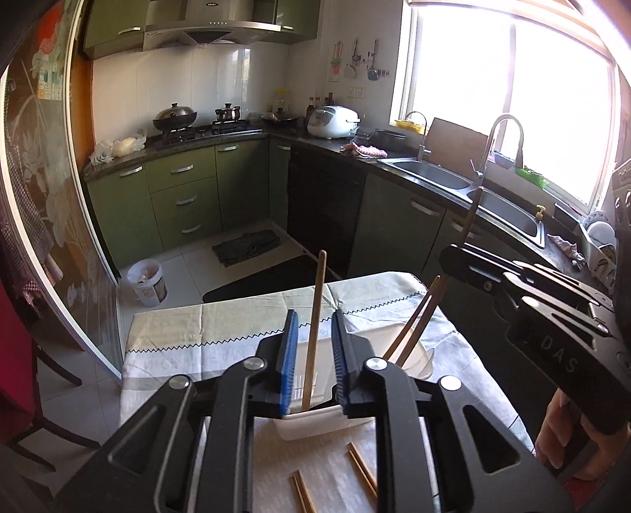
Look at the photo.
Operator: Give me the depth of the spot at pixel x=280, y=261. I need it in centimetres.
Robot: around 165.2 centimetres
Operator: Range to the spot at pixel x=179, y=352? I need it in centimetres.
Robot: around 32.6 centimetres
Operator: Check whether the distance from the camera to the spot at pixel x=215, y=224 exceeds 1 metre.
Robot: yes
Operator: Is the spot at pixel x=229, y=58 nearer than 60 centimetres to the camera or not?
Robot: no
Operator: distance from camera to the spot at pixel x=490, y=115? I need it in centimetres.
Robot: around 92.1 centimetres
